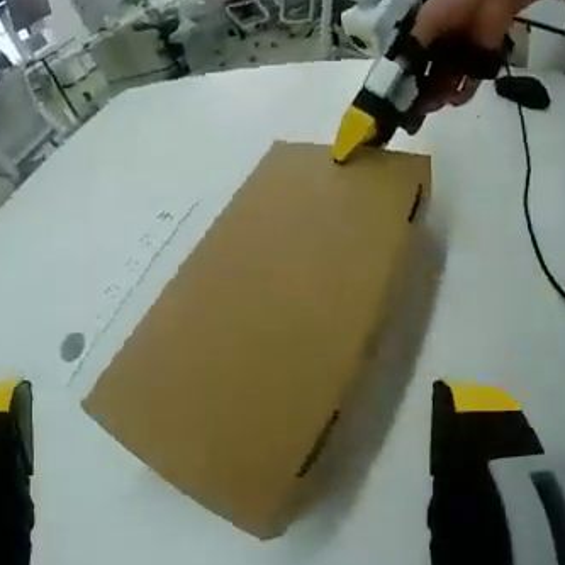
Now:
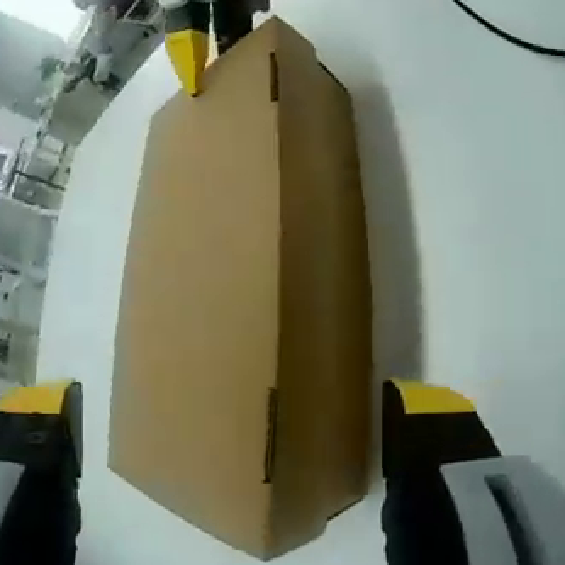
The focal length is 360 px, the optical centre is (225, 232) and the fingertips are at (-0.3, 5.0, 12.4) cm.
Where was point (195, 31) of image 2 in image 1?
[373, 120]
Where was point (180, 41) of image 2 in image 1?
[361, 120]
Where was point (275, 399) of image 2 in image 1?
[334, 419]
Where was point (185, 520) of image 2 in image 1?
[172, 484]
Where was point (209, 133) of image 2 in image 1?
[336, 201]
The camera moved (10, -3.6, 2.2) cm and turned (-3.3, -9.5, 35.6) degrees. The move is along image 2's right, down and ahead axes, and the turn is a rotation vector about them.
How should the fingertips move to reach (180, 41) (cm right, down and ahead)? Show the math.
In image 1: (361, 120)
Lens distortion: noticeable, but triangulation still works here
Corrected for the turn = (361, 120) rotated by (3.3, 9.5, -35.6) degrees = (326, 8)
Shift in x = 326 - 180 = 146 px
Pixels from centre = 326 - 225 = 101 px
Depth = (focal length * move right - pixels from centre * move ahead) / shift = (360 * 10 - 101 * 2.2) / 146 = (3600 - 222.2) / 146 = 3377.8 / 146 = 23.1 cm
Right of the camera ~ -3.2 cm
Down from the camera ~ -13.7 cm
From the fingertips = (right, down, depth) - fingertips = (-3.2, -13.7, 23.1) - (-0.3, 5.0, 12.4) = (-2.9, -18.7, 10.7) cm
Would the fingertips close on that exact spot? no
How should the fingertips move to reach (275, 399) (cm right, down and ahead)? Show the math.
In image 1: (334, 419)
Lens distortion: too large to triangulate
Depth by eye ~ 12.7 cm
Right of the camera ~ 1.9 cm
Down from the camera ~ 6.4 cm
From the fingertips = (right, down, depth) - fingertips = (1.9, 6.4, 12.7) - (-0.3, 5.0, 12.4) = (2.2, 1.4, 0.3) cm
Would the fingertips close on that exact spot? maybe
